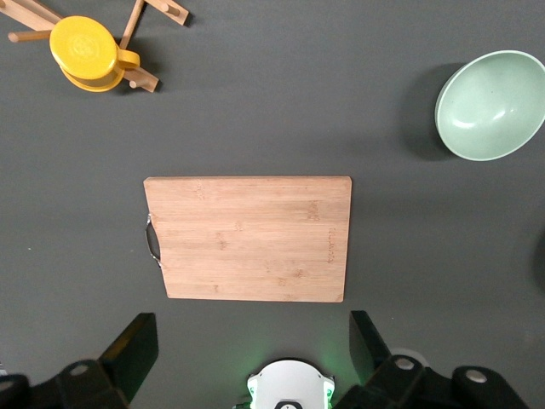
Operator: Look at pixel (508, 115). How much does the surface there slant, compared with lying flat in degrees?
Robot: 36
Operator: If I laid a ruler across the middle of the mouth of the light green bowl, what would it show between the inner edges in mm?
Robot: 128
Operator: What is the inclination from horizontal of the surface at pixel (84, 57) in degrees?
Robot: 26
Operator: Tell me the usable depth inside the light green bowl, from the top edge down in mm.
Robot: 38
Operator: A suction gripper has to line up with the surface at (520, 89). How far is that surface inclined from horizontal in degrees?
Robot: 47
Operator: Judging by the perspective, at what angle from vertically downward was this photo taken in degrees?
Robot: 24
